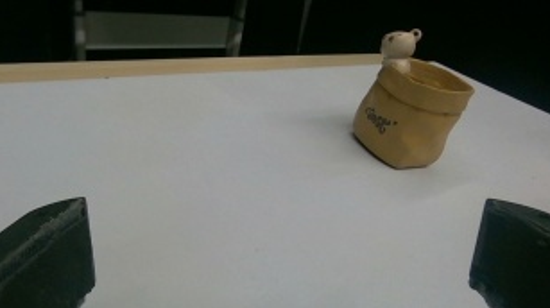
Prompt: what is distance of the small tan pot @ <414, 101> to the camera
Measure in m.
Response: Around 0.312m.

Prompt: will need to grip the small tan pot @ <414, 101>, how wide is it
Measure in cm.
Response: That'd be about 7.6cm.

